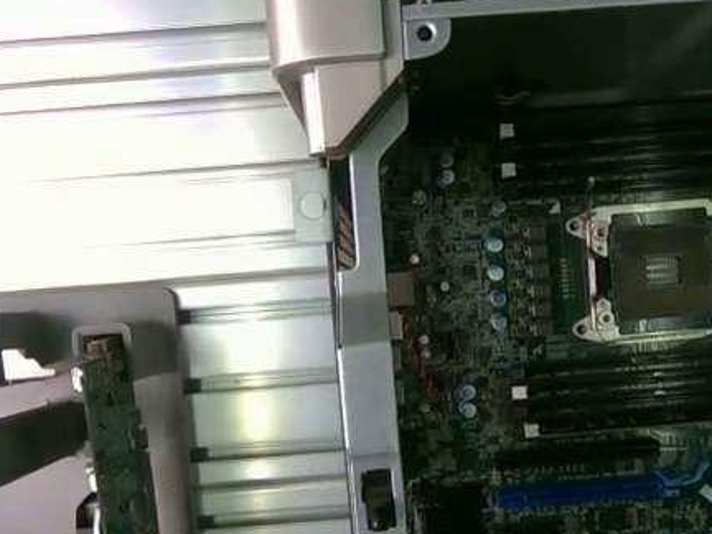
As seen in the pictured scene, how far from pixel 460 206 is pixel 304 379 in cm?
13.1

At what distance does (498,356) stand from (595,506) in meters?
0.10

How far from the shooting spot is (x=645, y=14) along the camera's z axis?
21.5 centimetres

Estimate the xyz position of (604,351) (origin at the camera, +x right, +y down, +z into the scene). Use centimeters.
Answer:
(13.5, 4.6, 34.2)

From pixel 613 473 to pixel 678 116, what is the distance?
0.650 ft

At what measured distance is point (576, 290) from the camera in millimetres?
344

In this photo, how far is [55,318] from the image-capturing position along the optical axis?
1.248 ft

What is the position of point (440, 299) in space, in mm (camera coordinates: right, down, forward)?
(46, 18, 350)

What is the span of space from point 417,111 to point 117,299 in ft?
0.65

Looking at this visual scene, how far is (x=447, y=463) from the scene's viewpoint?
34.5 cm

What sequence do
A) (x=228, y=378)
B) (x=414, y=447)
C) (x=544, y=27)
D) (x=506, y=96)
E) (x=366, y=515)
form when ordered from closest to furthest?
(x=366, y=515) < (x=544, y=27) < (x=506, y=96) < (x=414, y=447) < (x=228, y=378)

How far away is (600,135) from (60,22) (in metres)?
0.31

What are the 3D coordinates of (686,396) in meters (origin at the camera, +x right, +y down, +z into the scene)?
(0.181, 0.070, 0.336)

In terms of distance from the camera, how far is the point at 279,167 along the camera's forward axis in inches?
14.84

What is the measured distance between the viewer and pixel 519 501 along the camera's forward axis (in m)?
0.34

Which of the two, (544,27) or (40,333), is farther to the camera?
(40,333)

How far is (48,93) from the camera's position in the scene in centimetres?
39.0

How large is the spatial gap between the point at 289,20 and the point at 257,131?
0.17 meters

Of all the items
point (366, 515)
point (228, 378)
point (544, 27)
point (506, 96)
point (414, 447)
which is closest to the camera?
point (366, 515)

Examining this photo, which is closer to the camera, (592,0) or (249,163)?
(592,0)

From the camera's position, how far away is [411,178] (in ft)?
1.16

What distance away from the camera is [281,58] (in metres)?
0.21

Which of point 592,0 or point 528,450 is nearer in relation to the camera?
point 592,0
